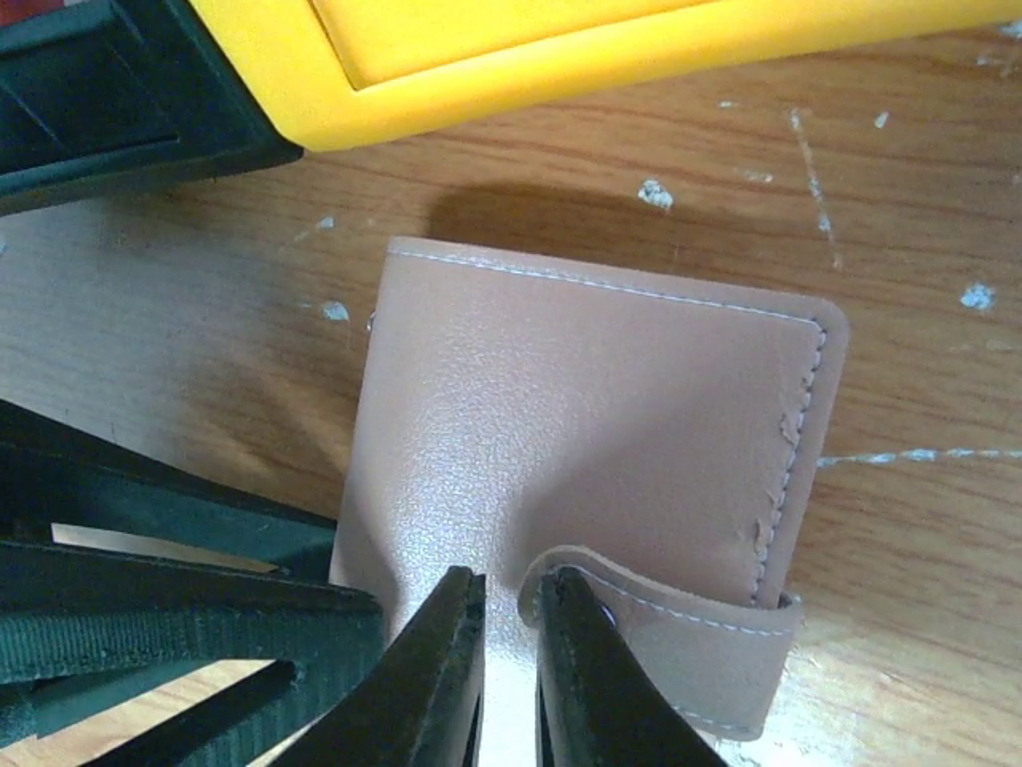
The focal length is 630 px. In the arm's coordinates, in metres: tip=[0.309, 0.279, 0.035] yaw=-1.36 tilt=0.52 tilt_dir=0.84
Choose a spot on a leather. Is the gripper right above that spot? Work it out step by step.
Leather: pixel (618, 424)
Going straight down, the gripper lands at: (528, 583)
Offset right in the picture ≈ 0.015 m
Offset up in the picture ≈ 0.025 m
Picture right, in the arm's axes = (cos(yaw), sin(yaw)) = (cos(-1.36), sin(-1.36)) = (0.209, -0.978)
Picture up, in the arm's axes = (-sin(yaw), cos(yaw)) = (0.978, 0.209)
Move = offset right × picture right + offset up × picture up = 0.015 × (0.209, -0.978) + 0.025 × (0.978, 0.209) = (0.028, -0.009) m
Goal = tip + move = (0.309, 0.279) + (0.028, -0.009) = (0.337, 0.270) m
Distance to move = √(0.028² + (-0.009)²) = 0.029 m
Lined up (within 0.02 m)? 0.029 ≥ 0.02, so no
